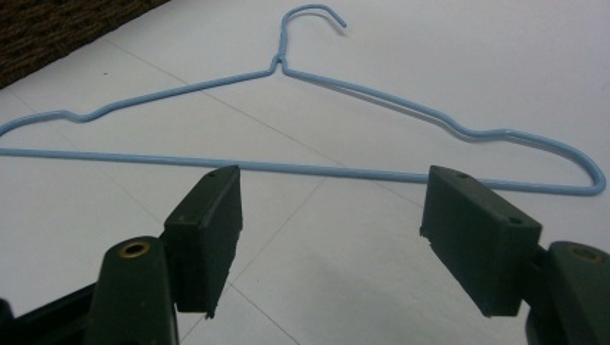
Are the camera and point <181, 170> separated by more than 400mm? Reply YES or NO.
NO.
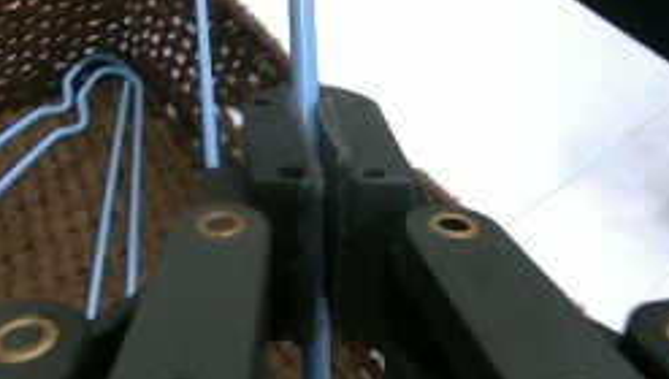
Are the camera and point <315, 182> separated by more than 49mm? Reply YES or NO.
YES.
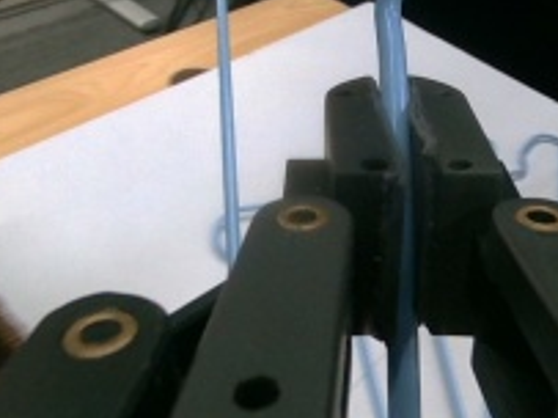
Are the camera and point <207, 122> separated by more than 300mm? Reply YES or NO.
YES.
